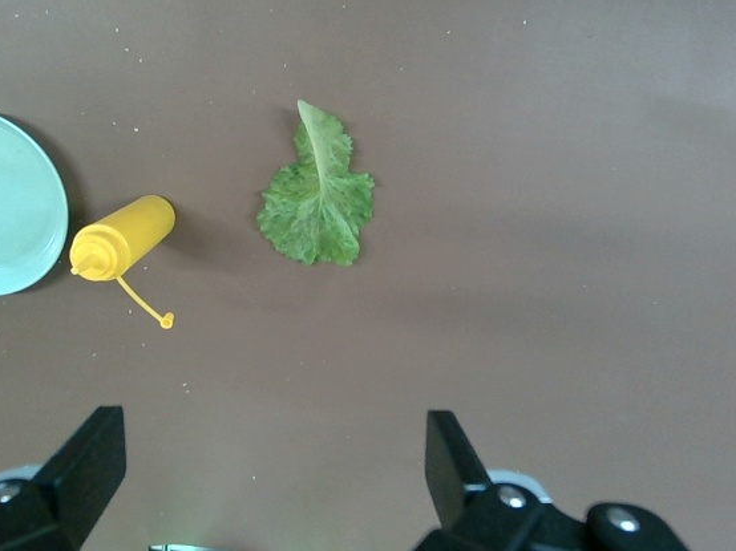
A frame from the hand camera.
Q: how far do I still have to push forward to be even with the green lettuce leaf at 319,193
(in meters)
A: That'd be 0.359 meters.
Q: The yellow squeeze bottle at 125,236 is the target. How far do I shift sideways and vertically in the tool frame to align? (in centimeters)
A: It's 14.0 centimeters left and 2.8 centimeters up.
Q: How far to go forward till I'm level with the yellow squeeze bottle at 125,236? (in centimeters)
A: 25.9 centimeters in the pointing direction.
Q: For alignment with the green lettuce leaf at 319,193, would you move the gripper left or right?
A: I'm going with right.
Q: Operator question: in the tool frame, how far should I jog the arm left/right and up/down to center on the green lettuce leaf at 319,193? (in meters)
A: Shift 0.019 meters right and 0.060 meters up.
